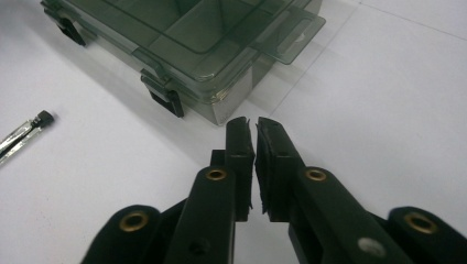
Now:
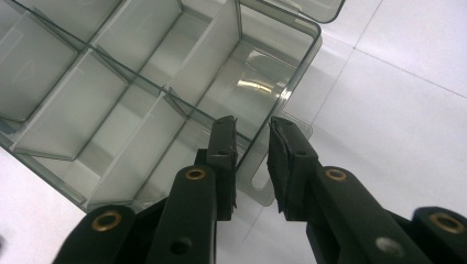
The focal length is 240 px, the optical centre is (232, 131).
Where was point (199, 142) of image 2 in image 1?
[231, 56]
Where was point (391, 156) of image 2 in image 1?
[391, 73]
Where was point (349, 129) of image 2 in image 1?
[356, 53]
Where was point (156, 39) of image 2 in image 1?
out of view
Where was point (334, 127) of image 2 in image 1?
[343, 51]
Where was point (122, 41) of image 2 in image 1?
out of view
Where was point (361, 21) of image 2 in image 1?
out of view
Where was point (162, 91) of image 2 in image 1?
out of view
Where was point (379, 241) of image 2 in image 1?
on the gripper
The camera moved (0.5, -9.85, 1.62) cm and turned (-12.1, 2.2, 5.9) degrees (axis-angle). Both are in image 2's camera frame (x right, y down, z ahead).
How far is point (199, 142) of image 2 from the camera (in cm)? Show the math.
Match in image 1: (231, 56)
Lens distortion: small
Corrected for the turn = (231, 56) rotated by (12.1, -2.2, -5.9) degrees = (210, -4)
Parallax in y = -4 − 142 = -146 px
Pixels from centre = -4 − 131 = -135 px
Depth = (focal length × move down − pixels from centre × move ahead) ÷ parallax = (240 × (-9.85) − (-135) × 1.62) ÷ (-146) = (-2364 − (-218.7)) ÷ (-146) = -2145.3 ÷ (-146) = 14.7 cm
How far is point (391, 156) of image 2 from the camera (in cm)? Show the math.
Match in image 1: (391, 73)
Lens distortion: small
Corrected for the turn = (391, 73) rotated by (12.1, -2.2, -5.9) degrees = (381, 1)
Parallax in y = 1 − 156 = -155 px
Pixels from centre = 1 − 131 = -130 px
Depth = (focal length × move down − pixels from centre × move ahead) ÷ parallax = (240 × (-9.85) − (-130) × 1.62) ÷ (-155) = (-2364 − (-210.6)) ÷ (-155) = -2153.4 ÷ (-155) = 13.9 cm
